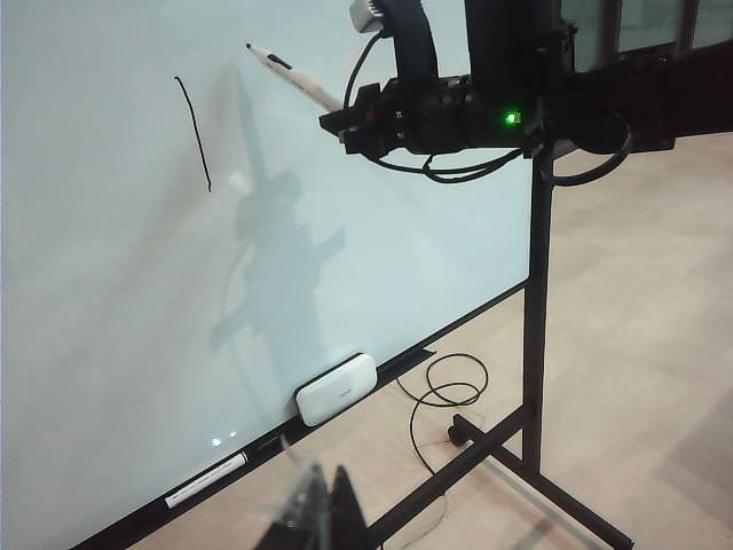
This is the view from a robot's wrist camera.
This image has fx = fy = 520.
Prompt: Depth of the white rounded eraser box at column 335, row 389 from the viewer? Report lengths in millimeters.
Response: I'd estimate 745 millimeters.

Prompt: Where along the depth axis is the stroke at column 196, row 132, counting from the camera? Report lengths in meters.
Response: The camera is 0.538 meters from the stroke at column 196, row 132.

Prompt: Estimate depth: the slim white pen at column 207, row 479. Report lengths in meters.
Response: I'd say 0.674 meters.

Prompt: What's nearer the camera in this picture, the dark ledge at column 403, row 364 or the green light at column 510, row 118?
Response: The green light is nearer.

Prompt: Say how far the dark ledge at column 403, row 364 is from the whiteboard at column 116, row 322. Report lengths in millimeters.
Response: Somewhere around 439 millimeters.

